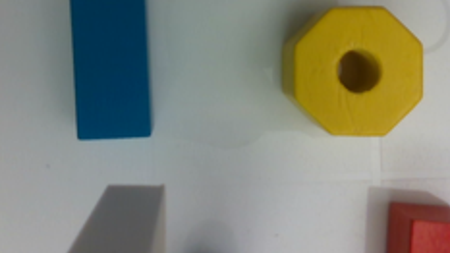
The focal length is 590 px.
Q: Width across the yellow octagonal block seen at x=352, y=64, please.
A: 5.2 centimeters
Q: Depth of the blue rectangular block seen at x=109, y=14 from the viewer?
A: 22.7 centimeters
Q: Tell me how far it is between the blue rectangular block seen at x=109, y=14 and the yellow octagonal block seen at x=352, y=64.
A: 10.3 centimeters
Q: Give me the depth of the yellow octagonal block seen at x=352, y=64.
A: 24.8 centimeters
